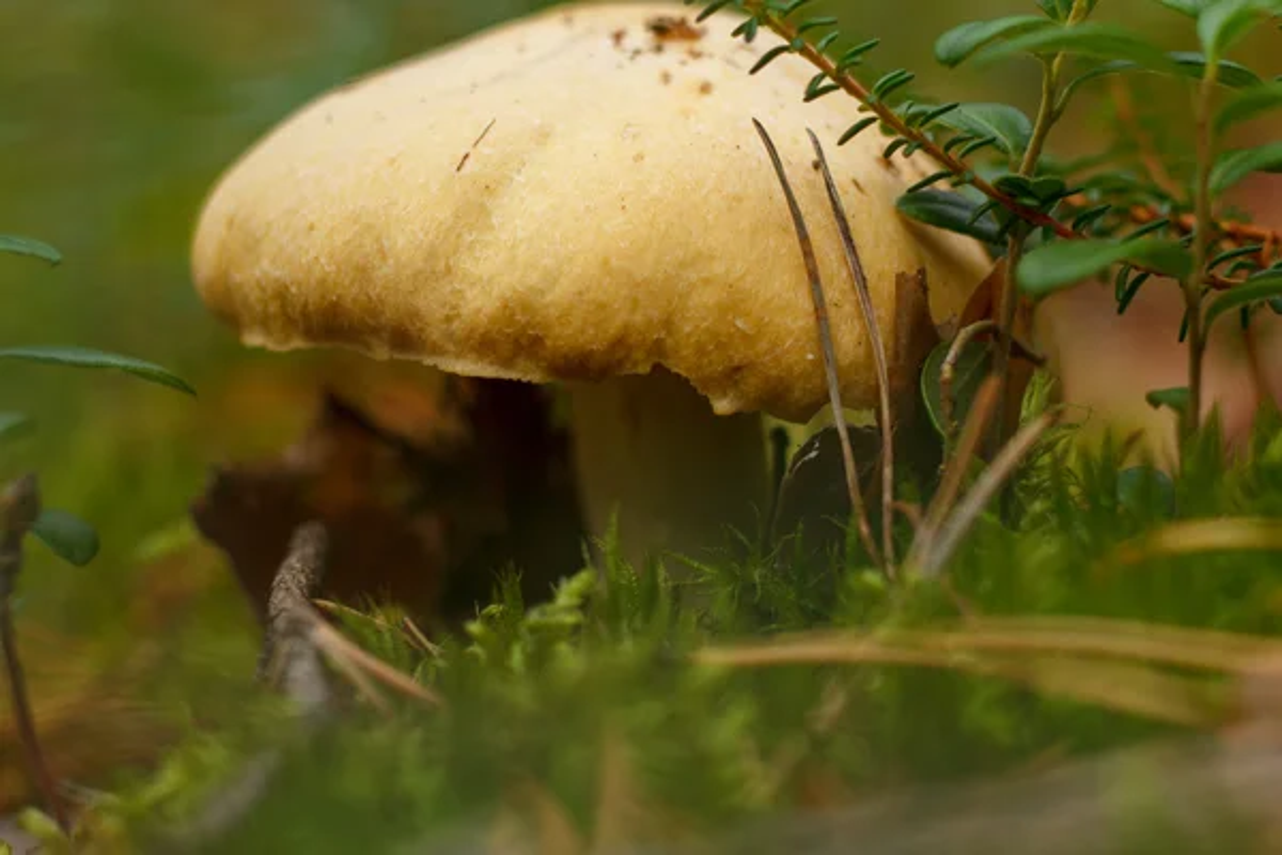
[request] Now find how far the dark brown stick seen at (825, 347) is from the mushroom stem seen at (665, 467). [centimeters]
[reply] 4.5cm
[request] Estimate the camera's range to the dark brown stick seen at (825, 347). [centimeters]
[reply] 17.2cm
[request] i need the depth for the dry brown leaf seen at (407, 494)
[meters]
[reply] 0.250m
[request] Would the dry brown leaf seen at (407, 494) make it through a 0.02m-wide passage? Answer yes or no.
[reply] No
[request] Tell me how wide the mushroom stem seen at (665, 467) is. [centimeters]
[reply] 2.0cm
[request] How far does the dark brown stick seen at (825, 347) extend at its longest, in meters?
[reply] 0.043m
